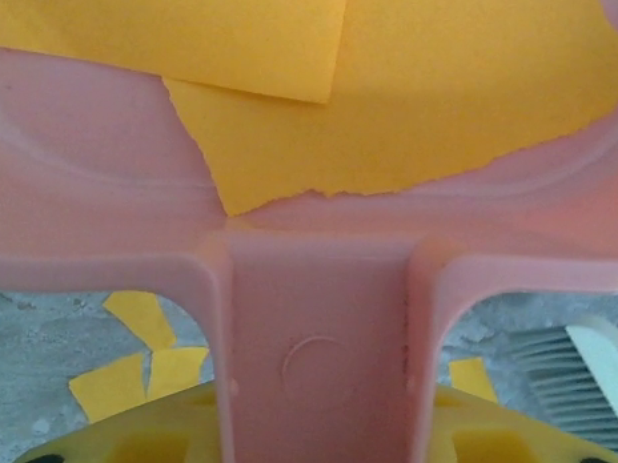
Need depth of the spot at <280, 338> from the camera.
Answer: About 2.4 in.
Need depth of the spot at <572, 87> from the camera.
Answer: About 3.4 in.
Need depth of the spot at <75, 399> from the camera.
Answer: About 14.5 in.
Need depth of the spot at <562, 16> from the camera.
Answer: About 3.3 in.
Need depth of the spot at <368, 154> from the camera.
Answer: About 3.4 in.
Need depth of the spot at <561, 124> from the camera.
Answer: About 3.4 in.
